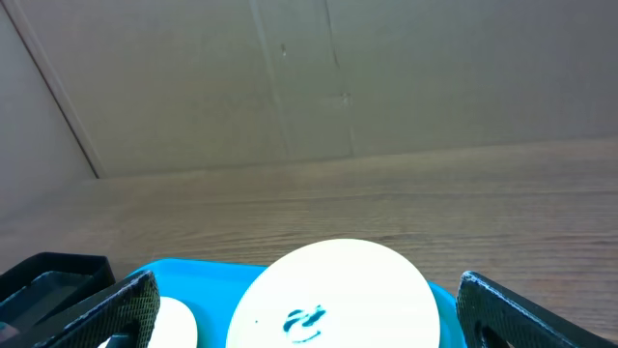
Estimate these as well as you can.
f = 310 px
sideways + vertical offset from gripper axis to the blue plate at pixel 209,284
Shift 12.5 centimeters to the left and 22.2 centimeters down.
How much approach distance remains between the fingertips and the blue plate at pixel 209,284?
Looks like 22.8 centimeters.
